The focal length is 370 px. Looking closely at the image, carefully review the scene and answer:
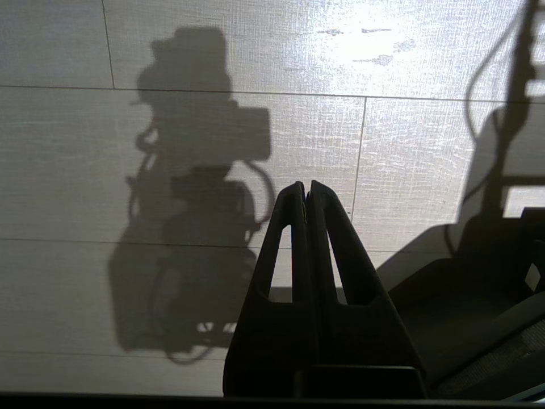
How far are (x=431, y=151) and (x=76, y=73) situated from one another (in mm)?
414

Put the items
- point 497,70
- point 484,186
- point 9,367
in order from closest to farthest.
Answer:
point 497,70 → point 484,186 → point 9,367

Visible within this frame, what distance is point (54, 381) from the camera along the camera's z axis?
590 millimetres

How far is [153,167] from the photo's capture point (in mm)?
449

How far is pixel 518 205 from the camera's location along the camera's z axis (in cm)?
45.7

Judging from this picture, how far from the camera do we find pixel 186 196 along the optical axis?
1.516 ft

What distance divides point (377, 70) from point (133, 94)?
0.27 metres

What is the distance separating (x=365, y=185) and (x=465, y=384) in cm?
23.4

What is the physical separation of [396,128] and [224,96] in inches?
7.87

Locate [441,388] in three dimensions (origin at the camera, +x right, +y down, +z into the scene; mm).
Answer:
(147, 160, 317)

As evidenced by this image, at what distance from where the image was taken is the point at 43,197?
1.537ft

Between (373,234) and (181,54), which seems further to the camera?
(373,234)

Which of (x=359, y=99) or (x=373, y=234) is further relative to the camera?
(x=373, y=234)

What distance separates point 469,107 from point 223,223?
320mm

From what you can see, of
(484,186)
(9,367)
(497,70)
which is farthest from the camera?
(9,367)

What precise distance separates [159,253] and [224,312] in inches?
4.92

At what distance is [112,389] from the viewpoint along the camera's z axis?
58.7 cm

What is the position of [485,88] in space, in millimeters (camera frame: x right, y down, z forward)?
(236, -128, 407)

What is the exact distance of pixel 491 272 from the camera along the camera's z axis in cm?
49.1

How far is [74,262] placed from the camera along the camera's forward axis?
1.649ft

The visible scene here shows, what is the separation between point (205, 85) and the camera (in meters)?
0.41

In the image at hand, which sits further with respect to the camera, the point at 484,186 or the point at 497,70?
the point at 484,186

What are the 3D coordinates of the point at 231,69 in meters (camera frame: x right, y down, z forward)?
(-0.045, -0.148, 0.406)
